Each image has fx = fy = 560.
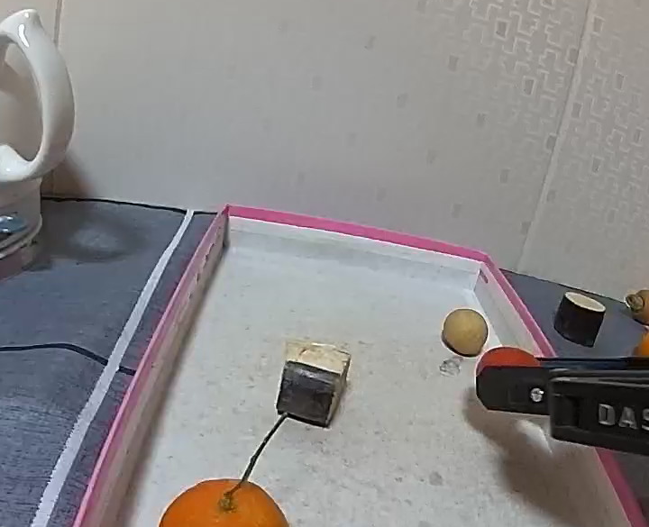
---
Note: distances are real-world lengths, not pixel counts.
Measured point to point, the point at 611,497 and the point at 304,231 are 0.26 m apart.
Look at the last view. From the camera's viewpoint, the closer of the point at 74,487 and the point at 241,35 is the point at 74,487.
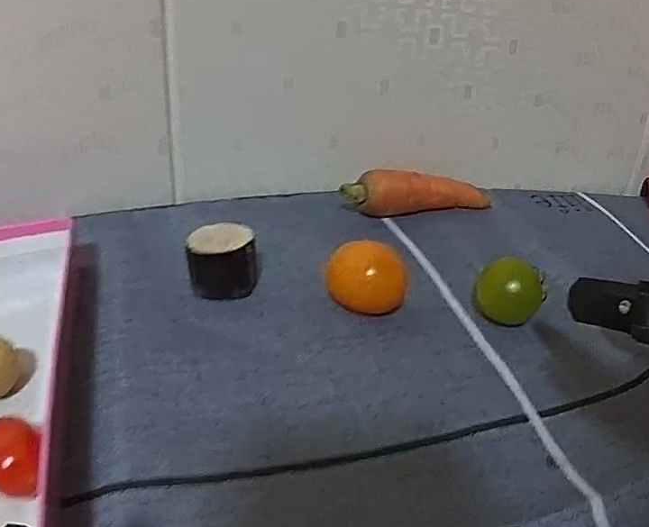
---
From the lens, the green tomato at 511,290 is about 0.26 m away.
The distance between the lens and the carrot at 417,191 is 0.35 m.
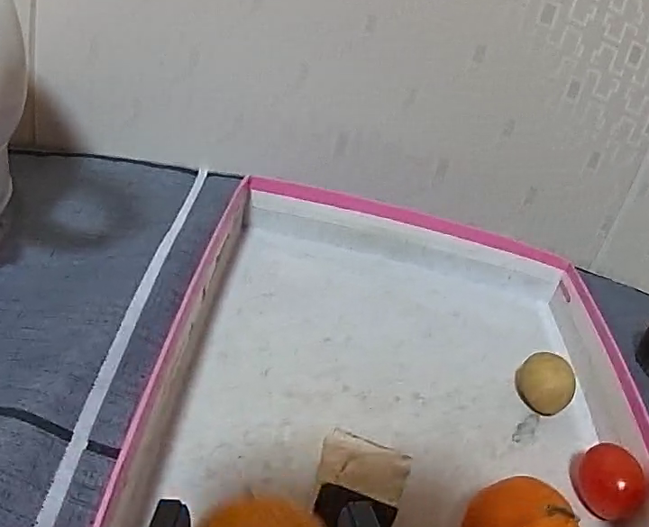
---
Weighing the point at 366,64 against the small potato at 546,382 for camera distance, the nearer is the small potato at 546,382.
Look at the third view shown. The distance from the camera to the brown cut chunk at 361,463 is 0.15 m.
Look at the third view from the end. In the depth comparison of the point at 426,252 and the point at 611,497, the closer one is the point at 611,497.
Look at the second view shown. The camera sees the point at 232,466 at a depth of 0.18 m.
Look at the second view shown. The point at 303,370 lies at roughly 0.23 m from the camera.
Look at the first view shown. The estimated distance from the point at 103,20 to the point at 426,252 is 0.29 m.
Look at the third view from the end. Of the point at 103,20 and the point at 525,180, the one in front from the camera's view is the point at 103,20.
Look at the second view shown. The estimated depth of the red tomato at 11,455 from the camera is 0.15 m.
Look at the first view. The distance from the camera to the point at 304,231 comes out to 0.38 m.
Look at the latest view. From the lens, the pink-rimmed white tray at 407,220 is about 0.29 m away.
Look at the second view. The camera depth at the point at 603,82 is 0.39 m.
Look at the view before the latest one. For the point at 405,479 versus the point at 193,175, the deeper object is the point at 193,175.
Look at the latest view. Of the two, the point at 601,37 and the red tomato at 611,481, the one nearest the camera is the red tomato at 611,481.
